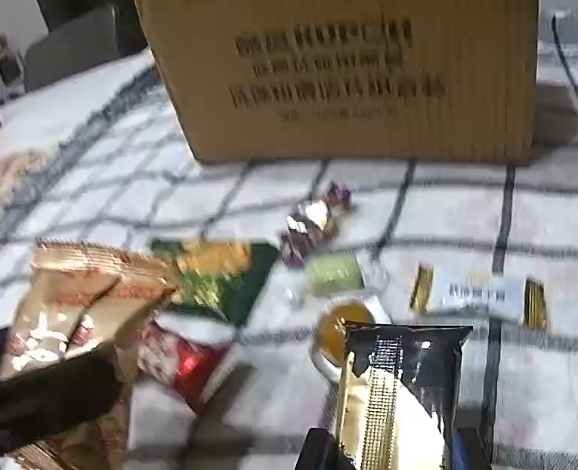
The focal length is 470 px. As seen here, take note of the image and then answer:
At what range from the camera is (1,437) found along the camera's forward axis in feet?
0.29

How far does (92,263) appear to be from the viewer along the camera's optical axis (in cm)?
14.8

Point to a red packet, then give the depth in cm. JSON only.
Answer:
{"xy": [180, 358], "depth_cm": 19.0}

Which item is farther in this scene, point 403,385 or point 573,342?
point 573,342

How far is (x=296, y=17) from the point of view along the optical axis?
0.775 feet

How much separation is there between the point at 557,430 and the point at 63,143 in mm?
582

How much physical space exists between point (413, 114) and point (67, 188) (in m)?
0.33

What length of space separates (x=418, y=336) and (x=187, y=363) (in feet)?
0.34

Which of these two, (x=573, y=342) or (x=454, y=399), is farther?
(x=573, y=342)

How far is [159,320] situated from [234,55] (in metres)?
0.16

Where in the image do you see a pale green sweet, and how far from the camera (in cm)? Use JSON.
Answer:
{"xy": [332, 274], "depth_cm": 21.4}

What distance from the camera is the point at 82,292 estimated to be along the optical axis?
13.9 cm

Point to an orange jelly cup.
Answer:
(338,320)

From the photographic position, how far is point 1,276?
34.0 cm

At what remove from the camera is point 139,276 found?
141 mm

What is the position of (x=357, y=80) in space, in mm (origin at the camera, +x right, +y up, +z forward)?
(35, 88, 252)

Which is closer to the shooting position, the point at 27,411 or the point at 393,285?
the point at 27,411

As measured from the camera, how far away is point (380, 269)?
0.22m

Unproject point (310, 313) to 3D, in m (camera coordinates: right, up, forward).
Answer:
(0.009, -0.036, 0.211)

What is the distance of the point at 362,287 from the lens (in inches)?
8.34
